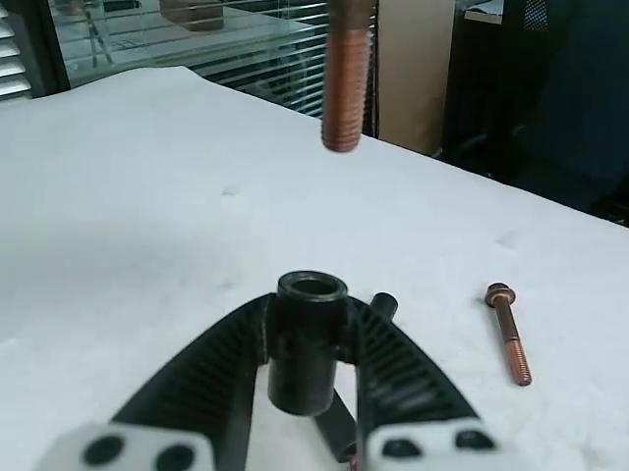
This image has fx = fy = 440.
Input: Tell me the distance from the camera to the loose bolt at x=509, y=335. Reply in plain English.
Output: Its depth is about 27.8 centimeters.
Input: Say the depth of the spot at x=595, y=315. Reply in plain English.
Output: Roughly 31.0 centimeters from the viewpoint.
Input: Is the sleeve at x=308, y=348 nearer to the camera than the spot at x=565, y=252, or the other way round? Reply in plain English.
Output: It's the sleeve at x=308, y=348.
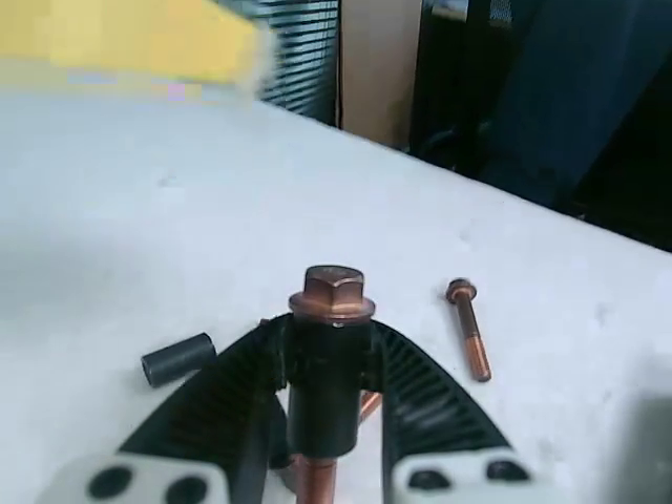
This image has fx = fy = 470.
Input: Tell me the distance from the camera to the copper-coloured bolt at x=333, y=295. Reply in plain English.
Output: Its depth is about 10.8 centimeters.
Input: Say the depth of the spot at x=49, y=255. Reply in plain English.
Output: Roughly 30.3 centimeters from the viewpoint.
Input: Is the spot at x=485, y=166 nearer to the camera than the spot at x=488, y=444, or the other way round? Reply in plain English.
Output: It's the spot at x=488, y=444.
